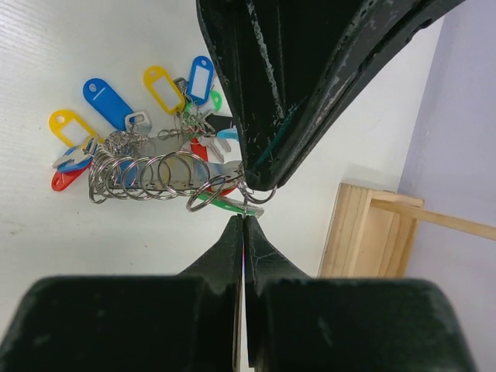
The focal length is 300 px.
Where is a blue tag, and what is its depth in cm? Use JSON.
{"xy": [101, 96], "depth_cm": 24.1}
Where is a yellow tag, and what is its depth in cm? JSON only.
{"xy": [157, 80], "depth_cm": 26.9}
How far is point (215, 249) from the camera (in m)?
0.10
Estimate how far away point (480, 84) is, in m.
0.57
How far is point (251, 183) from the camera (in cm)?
12.6
